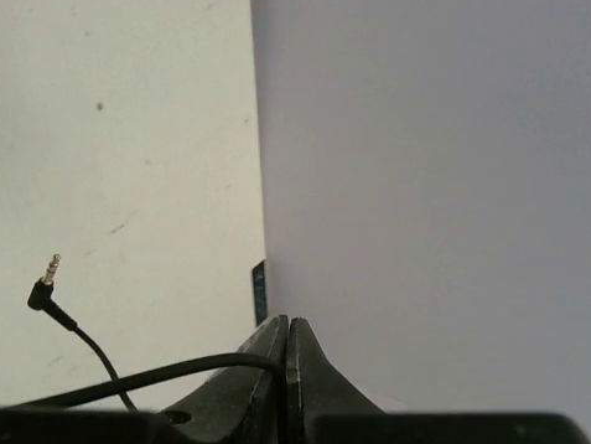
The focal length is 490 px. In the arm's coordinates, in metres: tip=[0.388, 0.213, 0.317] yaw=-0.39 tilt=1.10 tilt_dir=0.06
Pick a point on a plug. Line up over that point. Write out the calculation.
Plug: pixel (40, 300)
Spot straight below the gripper: left of the picture
Offset right in the picture ≈ 0.081 m
Offset up in the picture ≈ -0.123 m
Picture right, in the arm's axes = (cos(yaw), sin(yaw)) = (cos(-0.39), sin(-0.39)) = (0.925, -0.380)
Picture up, in the arm's axes = (-sin(yaw), cos(yaw)) = (0.380, 0.925)
Move = offset right × picture right + offset up × picture up = 0.081 × (0.925, -0.380) + (-0.123) × (0.380, 0.925) = (0.028, -0.145) m
Target = tip + move = (0.388, 0.213) + (0.028, -0.145) = (0.416, 0.068) m
Length of the move = √(0.028² + (-0.145)²) = 0.148 m
Lined up to begin with (within 0.02 m)? 0.148 ≥ 0.02, so no
